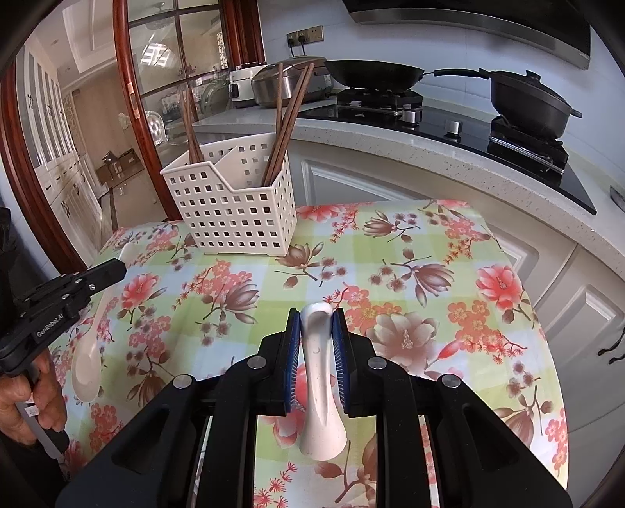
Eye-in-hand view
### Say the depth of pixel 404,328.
22.8 centimeters

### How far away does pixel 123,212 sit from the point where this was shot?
225.8 centimeters

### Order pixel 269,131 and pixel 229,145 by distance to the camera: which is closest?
pixel 229,145

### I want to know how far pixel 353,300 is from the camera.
26.1 centimeters

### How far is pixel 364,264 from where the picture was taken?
29.7 centimeters

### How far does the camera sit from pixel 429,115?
54.3 centimeters

